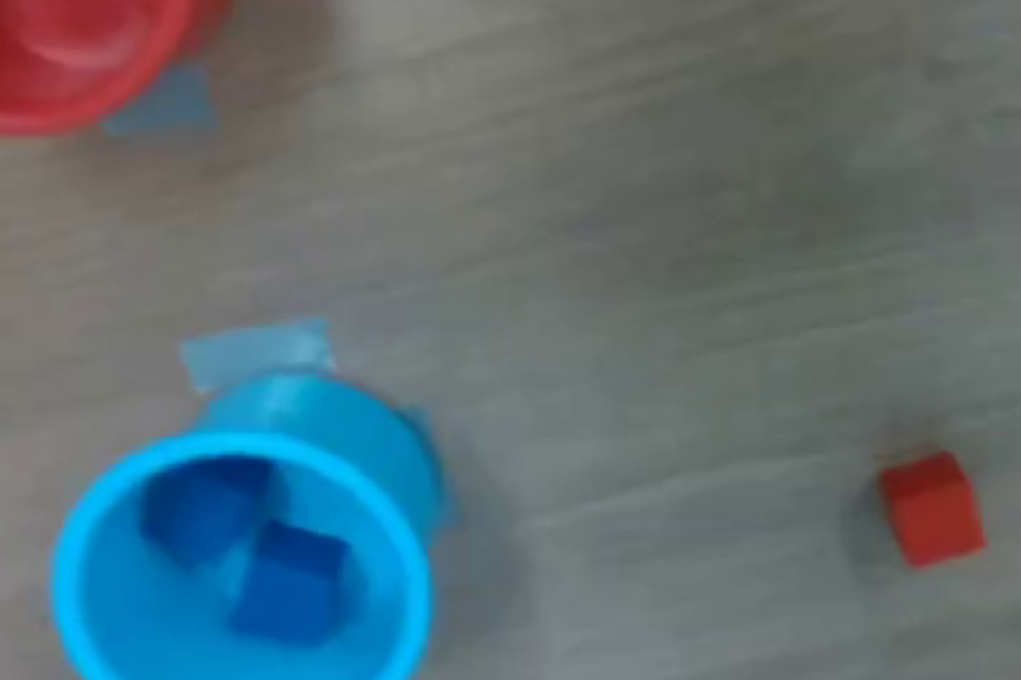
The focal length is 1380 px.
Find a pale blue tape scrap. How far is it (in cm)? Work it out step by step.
Location: (221, 360)
Opposite edges: (186, 367), (329, 341)
Size in pixels = sqrt((329 - 186)^2 + (367 - 341)^2) = 145 px
Actual size: about 4.5 cm
Distance = focal length * actual size / size in pixels = 1380 * 4.5 / 145 = 42.8 cm
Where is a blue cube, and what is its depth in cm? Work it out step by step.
Location: (292, 583)
Opposite edges: (280, 640), (309, 533)
Size in pixels = sqrt((309 - 280)^2 + (640 - 533)^2) = 111 px
Actual size: about 3.4 cm
Distance = focal length * actual size / size in pixels = 1380 * 3.4 / 111 = 42.3 cm
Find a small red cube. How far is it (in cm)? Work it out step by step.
Location: (933, 515)
Opposite edges: (919, 461), (946, 557)
Size in pixels = sqrt((946 - 919)^2 + (557 - 461)^2) = 100 px
Actual size: about 3.2 cm
Distance = focal length * actual size / size in pixels = 1380 * 3.2 / 100 = 44.2 cm
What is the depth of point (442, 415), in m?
0.45
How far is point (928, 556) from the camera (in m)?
0.44
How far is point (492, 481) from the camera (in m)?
0.46
